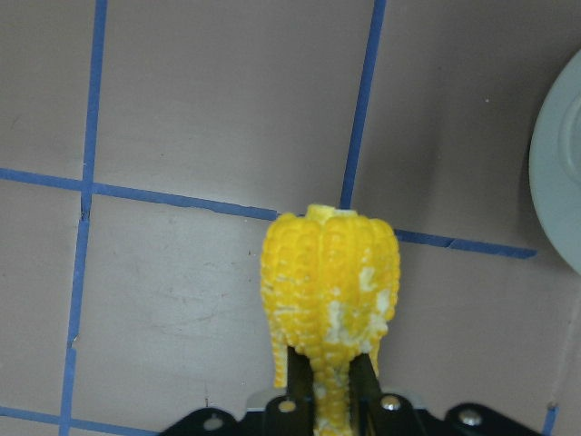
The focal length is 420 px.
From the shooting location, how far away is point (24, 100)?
1.237 feet

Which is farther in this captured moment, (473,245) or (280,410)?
(473,245)

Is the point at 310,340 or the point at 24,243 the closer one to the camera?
the point at 310,340

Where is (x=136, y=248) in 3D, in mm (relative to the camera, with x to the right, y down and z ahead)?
(-147, 27, 396)

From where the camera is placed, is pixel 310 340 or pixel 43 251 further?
pixel 43 251

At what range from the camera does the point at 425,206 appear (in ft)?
1.275

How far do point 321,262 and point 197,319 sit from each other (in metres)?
0.299

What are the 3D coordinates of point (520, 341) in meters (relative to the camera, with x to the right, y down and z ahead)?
(0.221, 0.119, 0.408)

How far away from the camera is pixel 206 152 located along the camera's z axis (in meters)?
0.383

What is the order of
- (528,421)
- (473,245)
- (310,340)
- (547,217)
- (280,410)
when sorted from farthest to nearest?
(528,421) → (473,245) → (547,217) → (310,340) → (280,410)

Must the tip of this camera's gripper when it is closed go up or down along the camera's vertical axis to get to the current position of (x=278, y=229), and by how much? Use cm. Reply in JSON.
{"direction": "up", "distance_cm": 5.4}

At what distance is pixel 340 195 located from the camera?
38.8 centimetres

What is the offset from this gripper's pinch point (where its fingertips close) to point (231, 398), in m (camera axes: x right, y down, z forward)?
(-0.074, 0.120, 0.258)

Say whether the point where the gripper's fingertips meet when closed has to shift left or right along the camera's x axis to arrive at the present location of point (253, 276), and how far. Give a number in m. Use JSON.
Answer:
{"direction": "left", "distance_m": 0.050}

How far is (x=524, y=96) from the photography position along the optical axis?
37.4 cm

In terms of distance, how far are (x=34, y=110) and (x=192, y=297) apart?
0.222 meters

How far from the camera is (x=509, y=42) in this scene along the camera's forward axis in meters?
0.367

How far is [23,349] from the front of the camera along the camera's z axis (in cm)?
41.2

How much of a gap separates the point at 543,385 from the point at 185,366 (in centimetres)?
35.3

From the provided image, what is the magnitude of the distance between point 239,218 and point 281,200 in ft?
0.142

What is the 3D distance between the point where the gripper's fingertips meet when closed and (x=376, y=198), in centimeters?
24.9

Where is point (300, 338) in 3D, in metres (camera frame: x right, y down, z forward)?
(0.002, 0.039, 0.140)

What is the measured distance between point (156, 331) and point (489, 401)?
1.101 ft

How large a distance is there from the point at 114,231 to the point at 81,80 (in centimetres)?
13.8

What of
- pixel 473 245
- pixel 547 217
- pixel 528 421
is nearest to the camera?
pixel 547 217

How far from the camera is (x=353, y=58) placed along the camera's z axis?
37.0 centimetres

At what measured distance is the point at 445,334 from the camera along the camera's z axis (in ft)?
1.335
